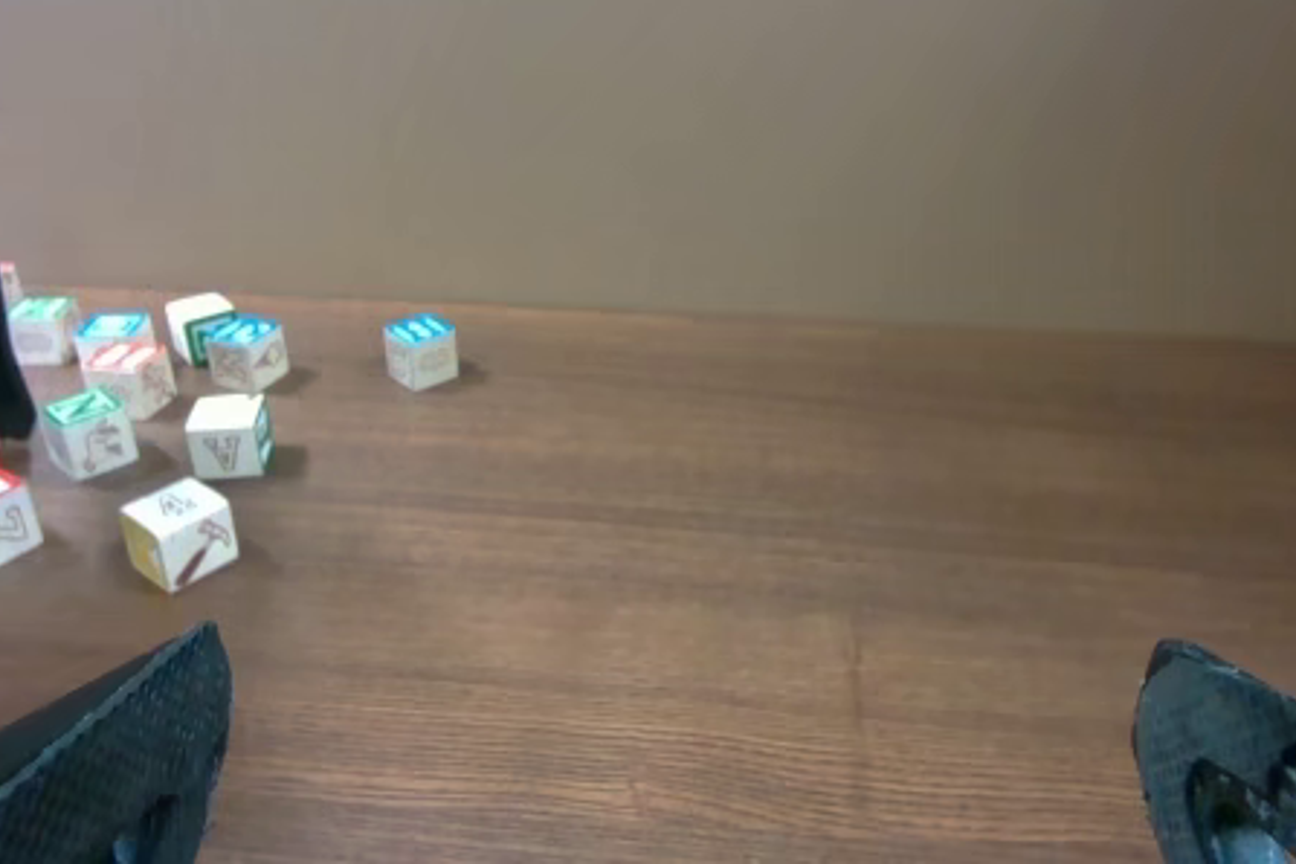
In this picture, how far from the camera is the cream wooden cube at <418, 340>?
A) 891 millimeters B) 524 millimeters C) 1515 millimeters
B) 524 millimeters
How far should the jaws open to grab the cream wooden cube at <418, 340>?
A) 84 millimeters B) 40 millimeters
B) 40 millimeters
